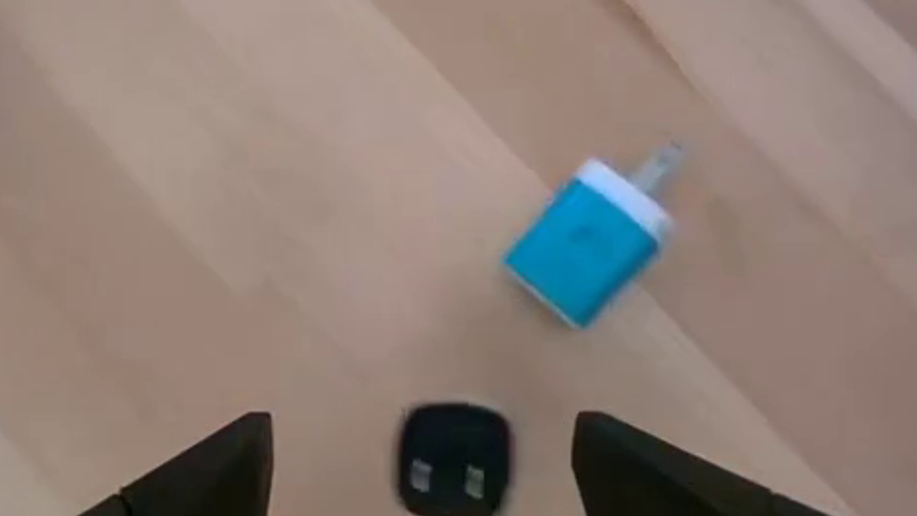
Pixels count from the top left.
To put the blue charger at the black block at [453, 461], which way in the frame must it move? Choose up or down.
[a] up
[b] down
b

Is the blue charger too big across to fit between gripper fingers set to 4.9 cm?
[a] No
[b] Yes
a

